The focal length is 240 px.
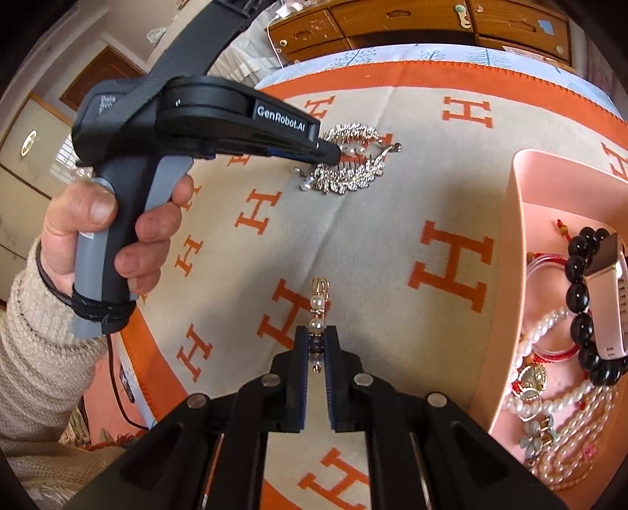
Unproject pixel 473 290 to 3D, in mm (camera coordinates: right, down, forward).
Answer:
(86, 11, 110)

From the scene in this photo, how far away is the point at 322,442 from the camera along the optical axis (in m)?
0.118

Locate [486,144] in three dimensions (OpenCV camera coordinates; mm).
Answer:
(130, -95, 128)

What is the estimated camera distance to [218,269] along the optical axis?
217 mm

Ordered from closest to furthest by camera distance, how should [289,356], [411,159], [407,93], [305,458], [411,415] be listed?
[411,415] < [289,356] < [305,458] < [411,159] < [407,93]

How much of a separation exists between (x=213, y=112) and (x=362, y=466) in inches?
7.35

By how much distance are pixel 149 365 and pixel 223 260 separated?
0.179 meters

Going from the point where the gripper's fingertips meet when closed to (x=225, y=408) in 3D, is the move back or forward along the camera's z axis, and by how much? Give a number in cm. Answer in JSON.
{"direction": "back", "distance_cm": 6.1}

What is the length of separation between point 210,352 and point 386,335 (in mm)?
148

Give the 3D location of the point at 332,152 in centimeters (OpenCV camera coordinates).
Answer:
(1.4, -9.3, 17.2)

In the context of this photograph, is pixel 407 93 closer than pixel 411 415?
No

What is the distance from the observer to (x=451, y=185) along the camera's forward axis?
134 millimetres

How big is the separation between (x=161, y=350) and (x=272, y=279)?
0.179 m

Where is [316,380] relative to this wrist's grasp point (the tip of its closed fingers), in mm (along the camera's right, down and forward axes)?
(0, 30, 6)

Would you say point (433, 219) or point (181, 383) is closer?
point (433, 219)

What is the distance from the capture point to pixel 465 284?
4.46 inches

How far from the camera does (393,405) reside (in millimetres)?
64

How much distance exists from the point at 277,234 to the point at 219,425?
15.3 centimetres

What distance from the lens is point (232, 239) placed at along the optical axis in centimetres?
22.1

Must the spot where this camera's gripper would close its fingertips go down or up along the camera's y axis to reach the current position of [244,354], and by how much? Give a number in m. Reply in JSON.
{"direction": "down", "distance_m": 0.027}

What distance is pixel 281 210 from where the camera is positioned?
200 millimetres

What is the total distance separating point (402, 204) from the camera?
148 millimetres

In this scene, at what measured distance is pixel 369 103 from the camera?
0.200 meters

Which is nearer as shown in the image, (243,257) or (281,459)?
(281,459)

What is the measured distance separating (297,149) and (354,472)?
0.190m

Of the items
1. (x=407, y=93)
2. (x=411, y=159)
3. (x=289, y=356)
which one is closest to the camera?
(x=289, y=356)

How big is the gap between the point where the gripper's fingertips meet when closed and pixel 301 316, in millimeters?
30
